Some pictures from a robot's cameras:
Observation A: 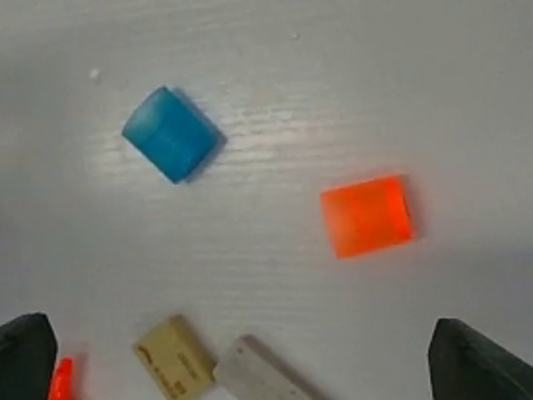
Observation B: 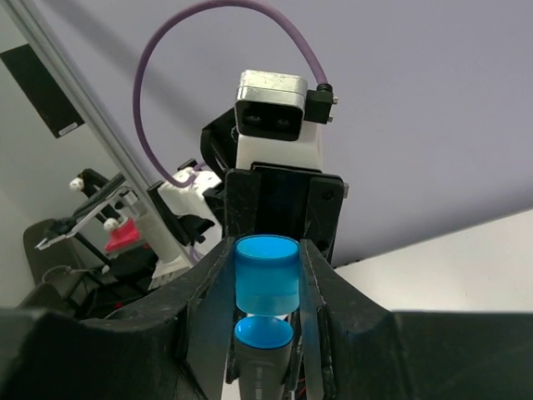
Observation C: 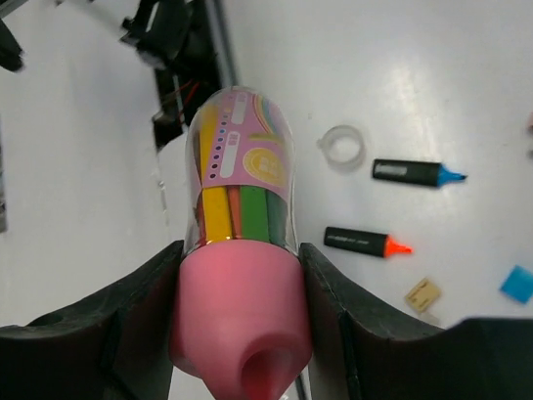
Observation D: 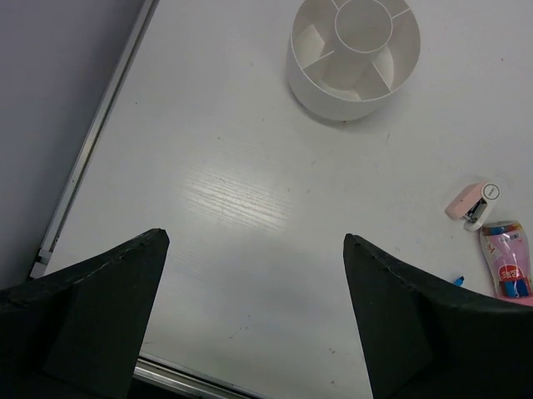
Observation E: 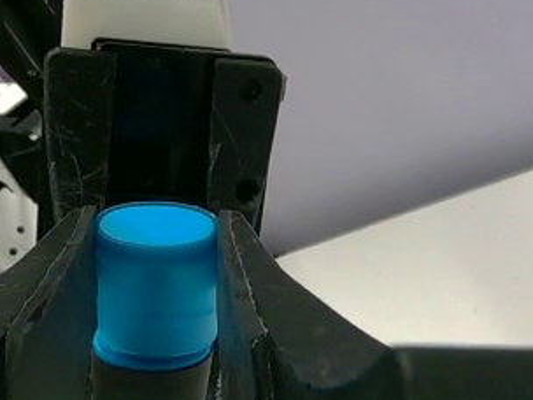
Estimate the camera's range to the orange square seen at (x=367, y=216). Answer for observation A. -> 28.9 cm
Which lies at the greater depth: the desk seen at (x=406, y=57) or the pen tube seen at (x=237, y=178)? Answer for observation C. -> The desk
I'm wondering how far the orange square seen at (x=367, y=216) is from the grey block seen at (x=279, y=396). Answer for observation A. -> 8.0 cm
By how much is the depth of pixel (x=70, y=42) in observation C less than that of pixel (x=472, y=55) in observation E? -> 13.0 cm
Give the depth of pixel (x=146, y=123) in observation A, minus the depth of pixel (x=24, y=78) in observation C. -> -43.4 cm
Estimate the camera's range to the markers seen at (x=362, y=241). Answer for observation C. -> 44.2 cm
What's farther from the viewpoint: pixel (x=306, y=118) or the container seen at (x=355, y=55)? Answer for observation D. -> Pixel (x=306, y=118)
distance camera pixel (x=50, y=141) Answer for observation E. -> 20.6 cm
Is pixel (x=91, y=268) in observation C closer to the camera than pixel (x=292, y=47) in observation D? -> No
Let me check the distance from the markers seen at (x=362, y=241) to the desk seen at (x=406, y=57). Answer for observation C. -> 22.7 cm
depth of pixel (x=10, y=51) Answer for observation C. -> 10.8 cm
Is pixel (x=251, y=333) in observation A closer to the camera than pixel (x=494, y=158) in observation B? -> Yes
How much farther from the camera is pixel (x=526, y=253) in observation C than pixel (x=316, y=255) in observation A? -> 8.8 cm
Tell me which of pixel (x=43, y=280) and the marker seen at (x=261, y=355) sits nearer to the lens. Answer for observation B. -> The marker seen at (x=261, y=355)
